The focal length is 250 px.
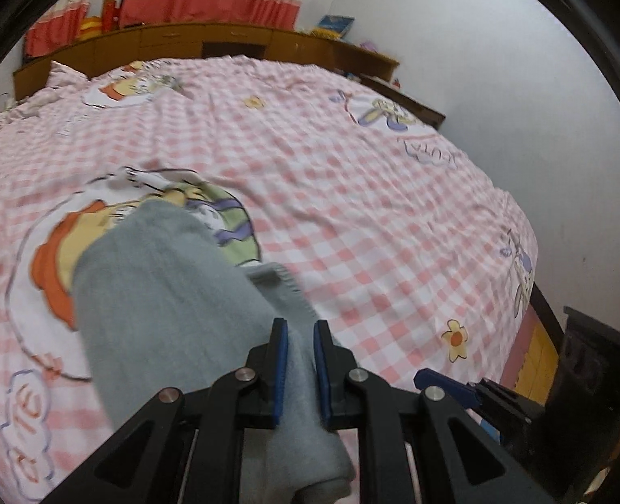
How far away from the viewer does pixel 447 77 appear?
4.314ft

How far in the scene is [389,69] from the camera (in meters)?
1.608

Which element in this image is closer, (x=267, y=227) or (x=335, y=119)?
(x=267, y=227)

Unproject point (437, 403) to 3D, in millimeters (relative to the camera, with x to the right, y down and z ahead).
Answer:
(41, 48, 61)

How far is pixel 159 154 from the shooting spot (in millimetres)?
282

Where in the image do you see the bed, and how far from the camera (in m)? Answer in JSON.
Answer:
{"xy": [369, 195], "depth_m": 0.374}

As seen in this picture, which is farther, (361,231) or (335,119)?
(335,119)

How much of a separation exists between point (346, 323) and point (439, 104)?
1969 mm

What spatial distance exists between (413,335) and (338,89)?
67.0cm

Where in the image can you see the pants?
(162, 301)

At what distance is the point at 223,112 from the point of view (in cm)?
40.8

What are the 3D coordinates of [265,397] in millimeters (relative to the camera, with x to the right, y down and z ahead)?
(-13, 45, 66)

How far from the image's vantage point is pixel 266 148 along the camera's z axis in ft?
1.201

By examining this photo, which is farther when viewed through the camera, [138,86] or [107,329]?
[138,86]

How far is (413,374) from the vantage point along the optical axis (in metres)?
0.203

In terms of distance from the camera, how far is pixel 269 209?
0.292 m

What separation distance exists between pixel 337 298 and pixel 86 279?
222 millimetres

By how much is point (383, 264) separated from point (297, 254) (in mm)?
101

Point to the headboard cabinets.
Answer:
(209, 40)

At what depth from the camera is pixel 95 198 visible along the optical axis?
23.1 centimetres
